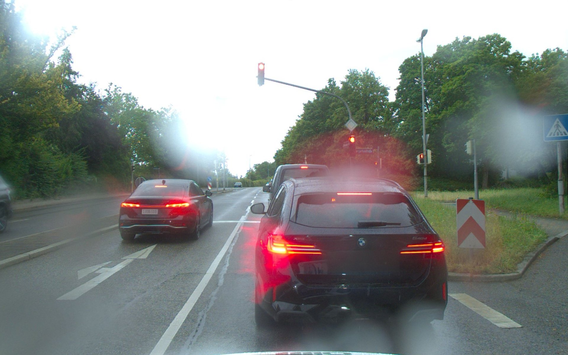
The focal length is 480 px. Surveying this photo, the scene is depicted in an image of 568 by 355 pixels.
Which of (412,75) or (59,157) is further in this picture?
(412,75)

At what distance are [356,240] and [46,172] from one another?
3050 cm

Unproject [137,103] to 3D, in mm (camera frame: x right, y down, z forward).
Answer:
(-23805, -10671, 75321)

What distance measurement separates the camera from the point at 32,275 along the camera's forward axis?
24.8 feet

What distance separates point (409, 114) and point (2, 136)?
124 ft

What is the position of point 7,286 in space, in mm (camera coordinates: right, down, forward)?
(-3979, 1515, 6762)

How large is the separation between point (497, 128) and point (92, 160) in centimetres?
3202

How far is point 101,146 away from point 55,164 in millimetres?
8543

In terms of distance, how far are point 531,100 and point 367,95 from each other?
41.3 m

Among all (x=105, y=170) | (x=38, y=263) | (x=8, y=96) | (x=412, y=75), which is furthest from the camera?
(x=412, y=75)

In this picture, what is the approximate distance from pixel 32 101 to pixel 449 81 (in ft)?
115

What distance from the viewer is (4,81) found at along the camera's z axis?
2545 centimetres

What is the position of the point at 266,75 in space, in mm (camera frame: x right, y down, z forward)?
(-916, -3796, 19275)

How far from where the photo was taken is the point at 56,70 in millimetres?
28317

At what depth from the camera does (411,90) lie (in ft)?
165

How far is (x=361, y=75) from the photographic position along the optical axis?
6253 centimetres

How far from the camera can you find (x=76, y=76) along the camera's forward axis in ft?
121

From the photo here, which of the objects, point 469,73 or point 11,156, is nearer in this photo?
point 11,156

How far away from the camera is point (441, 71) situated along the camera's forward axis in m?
48.5

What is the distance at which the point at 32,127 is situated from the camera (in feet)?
92.5

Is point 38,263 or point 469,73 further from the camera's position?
point 469,73

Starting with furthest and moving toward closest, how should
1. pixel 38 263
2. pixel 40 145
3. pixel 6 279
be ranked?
1. pixel 40 145
2. pixel 38 263
3. pixel 6 279

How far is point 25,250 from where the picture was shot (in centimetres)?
930
